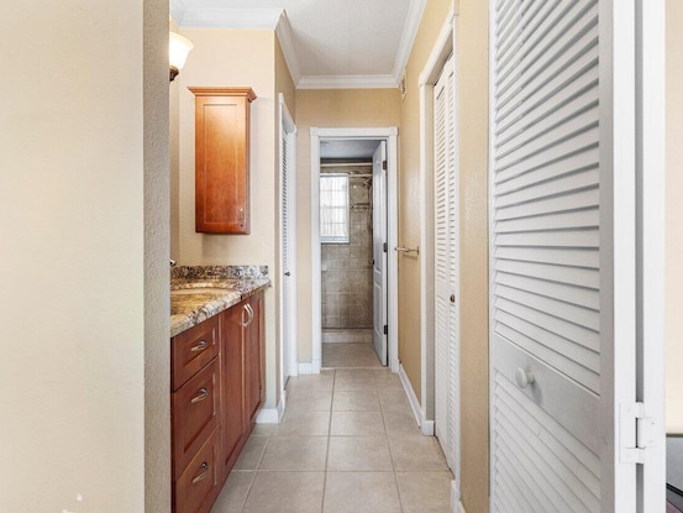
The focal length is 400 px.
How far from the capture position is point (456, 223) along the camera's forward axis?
5.51ft

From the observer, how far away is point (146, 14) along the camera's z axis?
78cm

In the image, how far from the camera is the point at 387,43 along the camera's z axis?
3.04 m

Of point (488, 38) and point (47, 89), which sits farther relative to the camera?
point (488, 38)

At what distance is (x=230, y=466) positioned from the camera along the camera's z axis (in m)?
1.88

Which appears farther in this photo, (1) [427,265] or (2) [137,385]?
(1) [427,265]

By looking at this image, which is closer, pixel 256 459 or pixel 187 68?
pixel 256 459

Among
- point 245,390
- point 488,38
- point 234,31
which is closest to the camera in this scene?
point 488,38

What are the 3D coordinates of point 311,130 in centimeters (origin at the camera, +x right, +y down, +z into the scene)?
(-27, -116, 365)

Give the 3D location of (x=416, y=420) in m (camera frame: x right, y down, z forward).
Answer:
(0.50, 1.08, 2.62)

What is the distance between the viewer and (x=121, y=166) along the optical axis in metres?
0.76

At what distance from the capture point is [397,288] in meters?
3.63

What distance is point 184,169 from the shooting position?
2635 mm

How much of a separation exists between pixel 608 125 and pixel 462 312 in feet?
3.61

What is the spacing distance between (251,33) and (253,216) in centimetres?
121

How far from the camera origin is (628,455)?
0.57 m

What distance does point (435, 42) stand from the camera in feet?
6.82

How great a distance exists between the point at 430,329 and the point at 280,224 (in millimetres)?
1289

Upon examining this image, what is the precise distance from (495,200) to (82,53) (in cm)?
104

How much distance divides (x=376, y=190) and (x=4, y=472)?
3.74 m

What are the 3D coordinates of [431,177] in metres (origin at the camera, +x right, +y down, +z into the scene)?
(0.55, -0.48, 2.39)

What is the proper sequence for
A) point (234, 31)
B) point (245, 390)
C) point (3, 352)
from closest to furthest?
point (3, 352) → point (245, 390) → point (234, 31)

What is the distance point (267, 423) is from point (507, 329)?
6.70 ft
